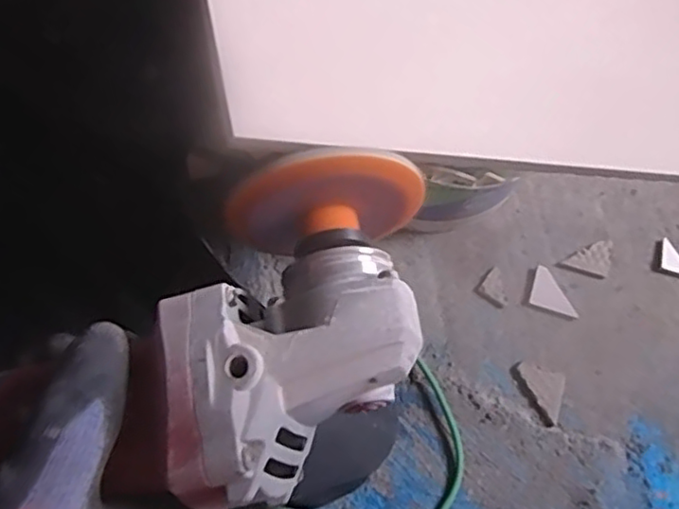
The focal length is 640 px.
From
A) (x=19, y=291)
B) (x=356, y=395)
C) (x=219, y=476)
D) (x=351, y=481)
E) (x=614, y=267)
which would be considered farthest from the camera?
(x=614, y=267)

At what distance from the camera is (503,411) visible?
0.701 m

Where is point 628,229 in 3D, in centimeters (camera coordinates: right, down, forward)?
(36.0, -3.1, 79.6)

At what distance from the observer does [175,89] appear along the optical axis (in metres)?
0.525

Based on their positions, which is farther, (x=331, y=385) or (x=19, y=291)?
(x=19, y=291)

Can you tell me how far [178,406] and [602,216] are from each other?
0.717 metres

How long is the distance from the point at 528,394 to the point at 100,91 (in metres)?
0.529

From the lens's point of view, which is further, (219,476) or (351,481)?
(351,481)

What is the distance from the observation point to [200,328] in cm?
21.0

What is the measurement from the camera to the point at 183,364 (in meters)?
0.203

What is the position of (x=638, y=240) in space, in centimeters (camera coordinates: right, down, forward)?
(37.2, -1.7, 79.3)

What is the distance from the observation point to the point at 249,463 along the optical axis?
195mm

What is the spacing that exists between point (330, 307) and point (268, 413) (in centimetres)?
3.9

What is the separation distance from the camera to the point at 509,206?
80.8cm

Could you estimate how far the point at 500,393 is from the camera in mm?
710

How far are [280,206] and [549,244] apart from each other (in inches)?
24.18

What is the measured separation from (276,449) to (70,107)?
0.343m

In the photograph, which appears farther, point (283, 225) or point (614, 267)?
point (614, 267)

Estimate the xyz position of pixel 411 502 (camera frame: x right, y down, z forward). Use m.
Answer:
(0.073, 0.250, 0.649)

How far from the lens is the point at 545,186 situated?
0.822 metres

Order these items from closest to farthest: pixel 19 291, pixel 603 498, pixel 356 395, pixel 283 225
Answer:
1. pixel 356 395
2. pixel 283 225
3. pixel 19 291
4. pixel 603 498

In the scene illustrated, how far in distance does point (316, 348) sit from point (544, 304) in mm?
601

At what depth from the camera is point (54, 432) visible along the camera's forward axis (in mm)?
194
